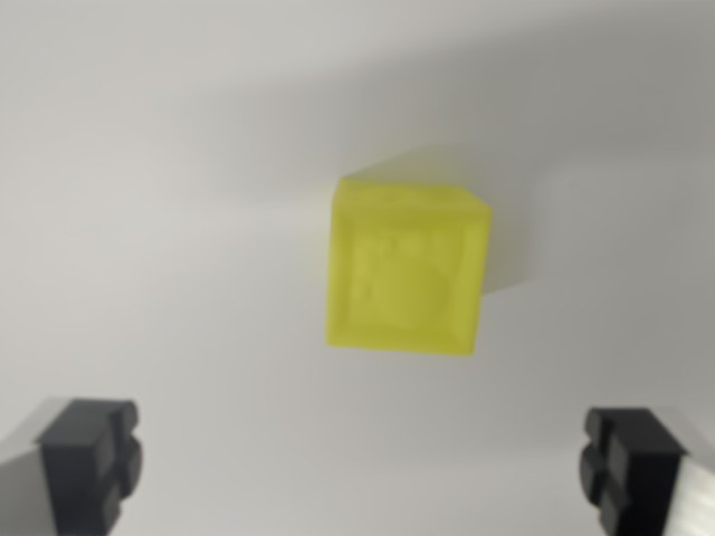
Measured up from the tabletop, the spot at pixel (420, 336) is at 0.052 m.
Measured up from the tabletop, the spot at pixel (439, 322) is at 0.051 m.
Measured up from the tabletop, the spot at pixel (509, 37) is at 0.000 m.
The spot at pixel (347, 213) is 0.052 m above the tabletop.
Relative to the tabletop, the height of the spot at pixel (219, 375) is 0.000 m.
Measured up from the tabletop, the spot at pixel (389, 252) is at 0.051 m.
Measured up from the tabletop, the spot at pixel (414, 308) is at 0.051 m.
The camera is 0.240 m above the tabletop.
